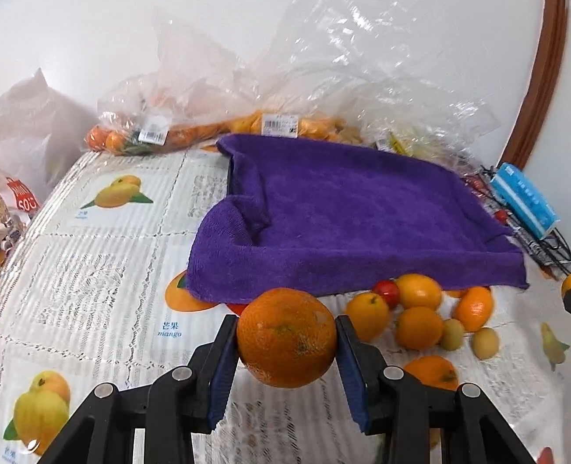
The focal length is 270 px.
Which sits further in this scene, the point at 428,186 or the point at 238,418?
the point at 428,186

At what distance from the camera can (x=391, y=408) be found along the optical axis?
61mm

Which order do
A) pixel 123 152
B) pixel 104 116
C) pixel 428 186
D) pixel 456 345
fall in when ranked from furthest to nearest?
pixel 428 186 → pixel 123 152 → pixel 104 116 → pixel 456 345

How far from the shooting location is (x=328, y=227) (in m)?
0.259

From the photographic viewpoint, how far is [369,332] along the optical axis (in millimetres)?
162

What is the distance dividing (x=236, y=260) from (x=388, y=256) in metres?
0.112

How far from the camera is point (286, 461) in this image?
0.107 meters

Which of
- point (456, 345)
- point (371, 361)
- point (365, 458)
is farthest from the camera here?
point (456, 345)

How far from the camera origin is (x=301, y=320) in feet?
0.313

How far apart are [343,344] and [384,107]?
0.362m

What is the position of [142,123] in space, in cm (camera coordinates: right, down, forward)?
(-18.7, -14.6, 29.9)

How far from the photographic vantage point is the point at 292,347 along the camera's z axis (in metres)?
0.089

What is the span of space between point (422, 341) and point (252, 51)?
1.612ft

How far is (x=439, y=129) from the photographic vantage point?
13.56 inches

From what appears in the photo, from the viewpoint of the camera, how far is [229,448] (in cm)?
11.0

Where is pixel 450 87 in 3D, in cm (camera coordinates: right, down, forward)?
(36.7, -33.4, 45.9)

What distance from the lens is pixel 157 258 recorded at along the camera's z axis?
20.4 cm

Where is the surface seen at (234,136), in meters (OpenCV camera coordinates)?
(-0.061, -0.117, 0.310)

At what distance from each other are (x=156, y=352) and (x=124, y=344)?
0.024 metres

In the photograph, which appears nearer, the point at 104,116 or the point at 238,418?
the point at 238,418

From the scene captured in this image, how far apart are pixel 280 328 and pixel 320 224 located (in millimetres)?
176

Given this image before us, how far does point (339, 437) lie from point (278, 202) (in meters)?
0.219

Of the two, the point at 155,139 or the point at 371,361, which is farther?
the point at 155,139
